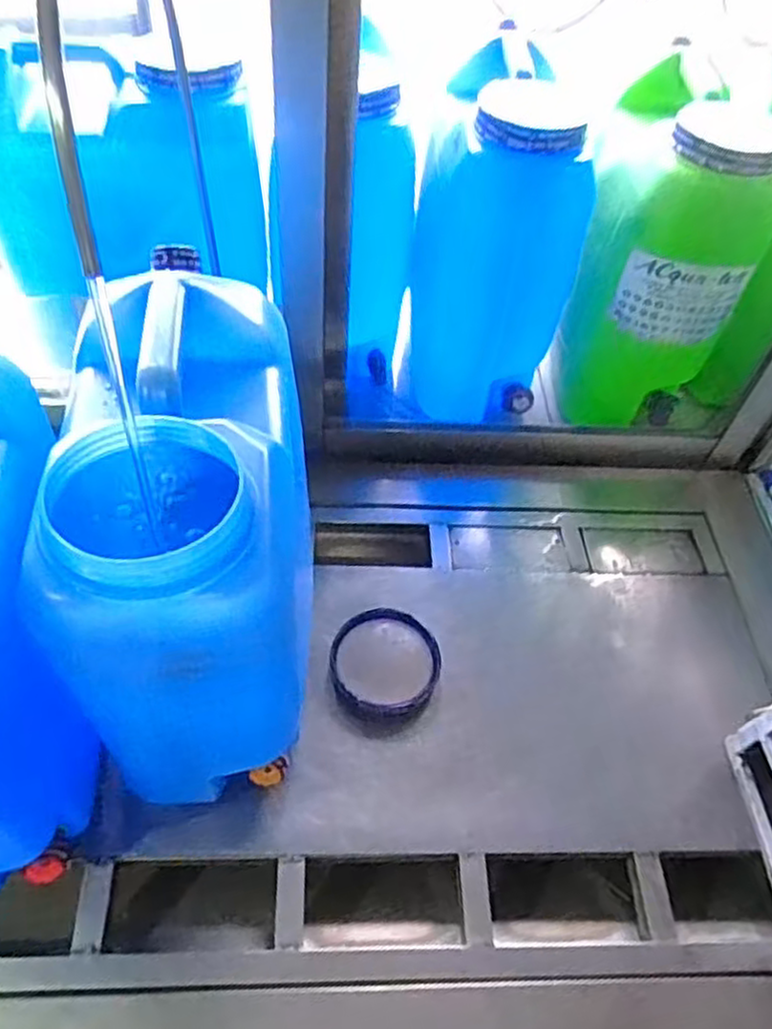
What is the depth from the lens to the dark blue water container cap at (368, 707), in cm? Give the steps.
Edge pixels: (383, 608), (383, 725)
True span parallel to the image plane: about 12.9 cm
Apparent span = 725 - 608 = 117 px
Focal length: about 730 px
Distance from the camera = focal length * true span / apparent span = 730 * 12.9 / 117 = 80.5 cm
